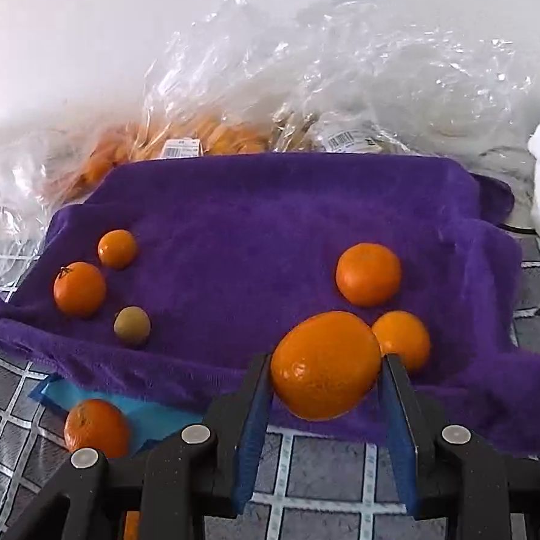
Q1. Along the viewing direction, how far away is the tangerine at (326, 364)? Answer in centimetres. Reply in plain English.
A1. Its depth is about 10.4 centimetres.

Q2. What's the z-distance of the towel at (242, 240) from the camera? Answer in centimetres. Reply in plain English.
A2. 28.3 centimetres or so.

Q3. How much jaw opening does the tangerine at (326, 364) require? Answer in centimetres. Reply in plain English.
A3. Maybe 3.4 centimetres.

